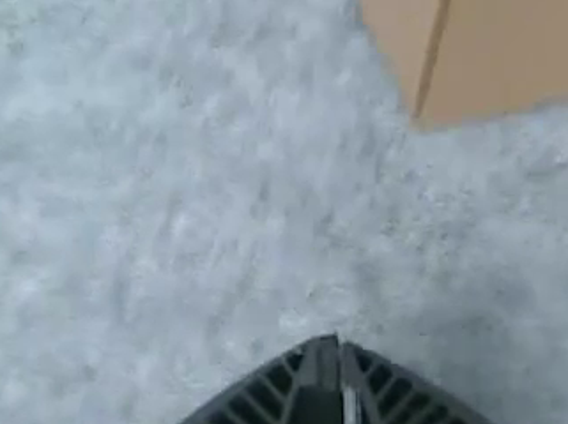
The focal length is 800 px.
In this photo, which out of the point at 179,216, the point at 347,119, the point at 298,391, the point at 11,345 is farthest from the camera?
the point at 347,119

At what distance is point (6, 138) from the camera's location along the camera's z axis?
0.229 metres

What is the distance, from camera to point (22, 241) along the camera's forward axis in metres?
0.213

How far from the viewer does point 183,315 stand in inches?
8.00

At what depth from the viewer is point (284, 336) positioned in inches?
7.90

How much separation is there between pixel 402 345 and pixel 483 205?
5.0cm

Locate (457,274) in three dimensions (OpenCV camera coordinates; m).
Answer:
(0.047, 0.017, 0.211)

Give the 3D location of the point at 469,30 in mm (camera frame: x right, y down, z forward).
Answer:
(49, -48, 208)

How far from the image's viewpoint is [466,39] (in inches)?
8.28

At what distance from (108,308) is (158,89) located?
0.071 m

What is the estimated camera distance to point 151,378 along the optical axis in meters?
0.194

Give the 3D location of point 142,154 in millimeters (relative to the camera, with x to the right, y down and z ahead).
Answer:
(-39, -16, 228)

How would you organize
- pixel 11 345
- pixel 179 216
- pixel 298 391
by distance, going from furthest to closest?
pixel 179 216
pixel 11 345
pixel 298 391

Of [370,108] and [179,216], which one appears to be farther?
[370,108]

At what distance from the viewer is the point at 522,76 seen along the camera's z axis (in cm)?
23.0

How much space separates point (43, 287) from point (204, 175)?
50mm

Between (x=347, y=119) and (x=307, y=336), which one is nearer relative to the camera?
(x=307, y=336)

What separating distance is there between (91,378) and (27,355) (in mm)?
16

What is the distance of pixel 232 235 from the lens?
215mm

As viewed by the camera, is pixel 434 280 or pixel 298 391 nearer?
pixel 298 391

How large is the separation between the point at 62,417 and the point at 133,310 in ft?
0.097

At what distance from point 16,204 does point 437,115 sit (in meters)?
0.118

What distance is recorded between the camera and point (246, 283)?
0.682 feet
